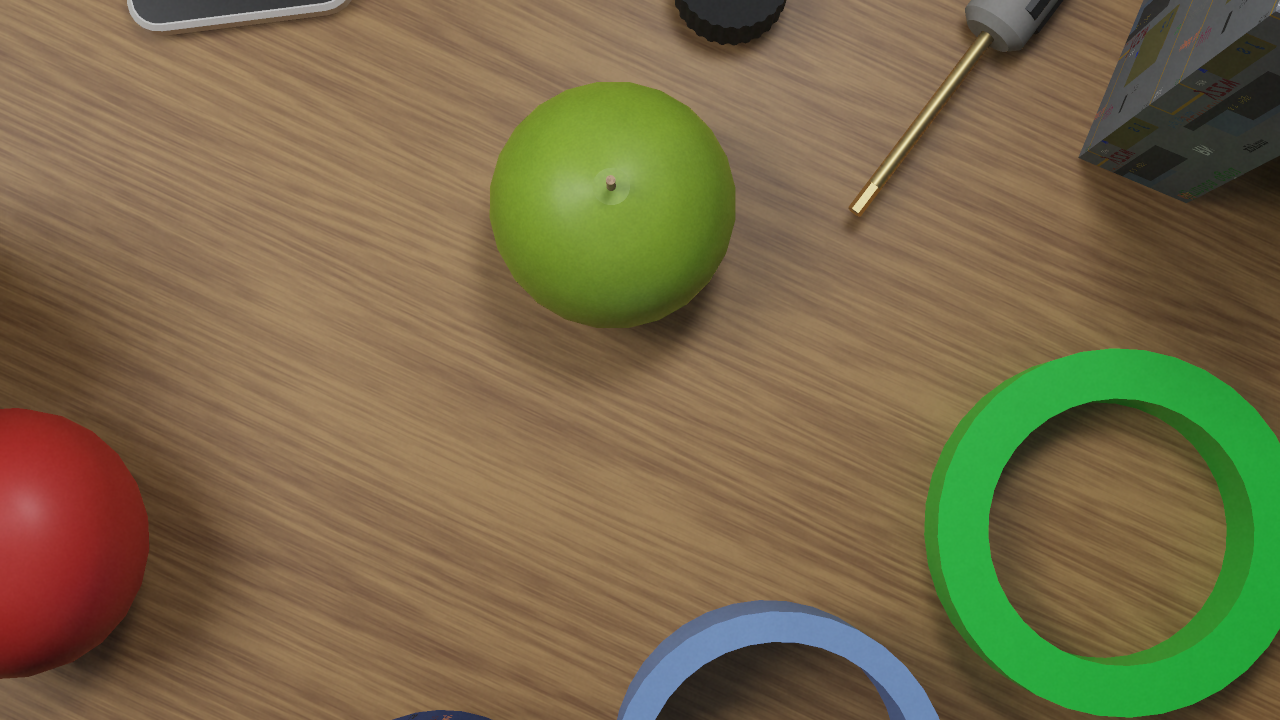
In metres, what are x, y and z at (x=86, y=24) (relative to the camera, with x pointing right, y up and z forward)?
(-0.169, 0.102, 0.543)

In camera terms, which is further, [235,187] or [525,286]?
[235,187]

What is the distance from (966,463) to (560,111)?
0.501 ft

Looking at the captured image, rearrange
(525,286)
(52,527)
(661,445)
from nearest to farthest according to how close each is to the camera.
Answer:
(52,527) < (525,286) < (661,445)

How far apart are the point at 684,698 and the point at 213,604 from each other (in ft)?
0.469

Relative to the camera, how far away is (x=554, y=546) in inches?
20.93

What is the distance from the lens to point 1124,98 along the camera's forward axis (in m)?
0.504

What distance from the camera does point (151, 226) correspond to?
0.538 meters

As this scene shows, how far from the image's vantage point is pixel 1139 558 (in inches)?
20.93

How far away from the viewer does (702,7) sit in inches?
20.58

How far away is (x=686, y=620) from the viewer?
530 mm

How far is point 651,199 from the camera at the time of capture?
1.560ft

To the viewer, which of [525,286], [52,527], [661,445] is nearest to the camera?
[52,527]

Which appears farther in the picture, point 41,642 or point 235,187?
point 235,187

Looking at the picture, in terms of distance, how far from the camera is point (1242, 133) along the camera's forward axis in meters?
0.456

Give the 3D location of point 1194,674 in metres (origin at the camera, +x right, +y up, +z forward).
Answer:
(0.157, -0.089, 0.505)

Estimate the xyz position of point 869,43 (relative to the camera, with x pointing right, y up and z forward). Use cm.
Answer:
(7.0, 9.6, 54.3)

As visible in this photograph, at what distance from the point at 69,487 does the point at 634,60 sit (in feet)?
0.678

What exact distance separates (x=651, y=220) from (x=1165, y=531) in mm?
186

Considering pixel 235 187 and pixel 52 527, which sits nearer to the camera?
pixel 52 527

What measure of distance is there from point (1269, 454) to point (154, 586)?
0.328 m

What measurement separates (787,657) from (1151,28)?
0.211 meters

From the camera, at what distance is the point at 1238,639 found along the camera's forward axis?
506 mm
